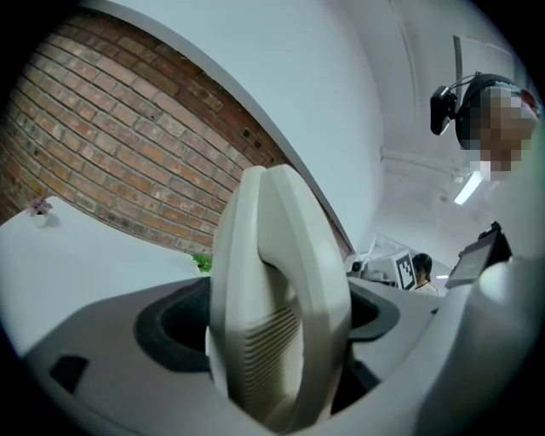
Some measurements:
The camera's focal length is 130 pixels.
Prompt: Please report the distance between the lens and the point at [375, 230]. Report lengths in metres.
Response: 2.589

Prompt: What is the distance between the camera and the point at [236, 143], in metres?
Response: 0.499

Prompt: Tell me how far into the scene the point at [392, 233] sits, measured from the camera. Report lengths in metres.
Response: 2.448

